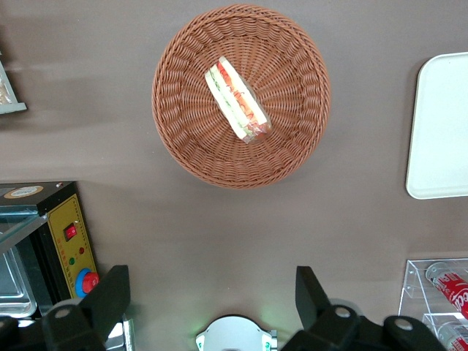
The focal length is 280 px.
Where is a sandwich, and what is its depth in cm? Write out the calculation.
Location: (237, 101)
Edge pixels: (220, 108), (251, 90)
Size in the image = √((251 - 220)² + (108 - 90)²) = 36 px
Actual size ≈ 5.3 cm
Distance from the camera = focal length × actual size / size in the image = 280 × 5.3 / 36 = 41.2 cm
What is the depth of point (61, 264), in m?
0.52
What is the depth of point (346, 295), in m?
0.66
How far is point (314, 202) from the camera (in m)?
0.58
